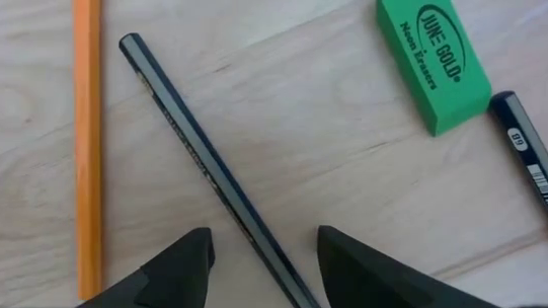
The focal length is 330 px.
Operator: What do the fingertips have to move, sideways, up/down and forward/back, to reach the orange pencil near x=88, y=152?
(a) 0.051 meters to the right, 0.033 meters down, 0.008 meters back
(b) 0.051 meters to the right, 0.033 meters up, 0.008 meters back
(c) 0.051 meters to the left, 0.033 meters up, 0.008 meters back
(d) 0.051 meters to the left, 0.033 meters down, 0.008 meters back
Robot: (c)
Operator: How far are the pincers' tips from the dark thin pencil near x=202, y=162?
(a) 0.036 meters
(b) 0.014 meters
(c) 0.022 meters
Robot: (a)
Operator: how far sideways is the green eraser near x=435, y=61 from the tool tip
(a) 0.043 meters to the left
(b) 0.043 meters to the right
Robot: (b)
Operator: As seen by the hand camera, should the hand move up or down to line up on the green eraser near x=435, y=61?
(a) up
(b) down
Robot: (a)
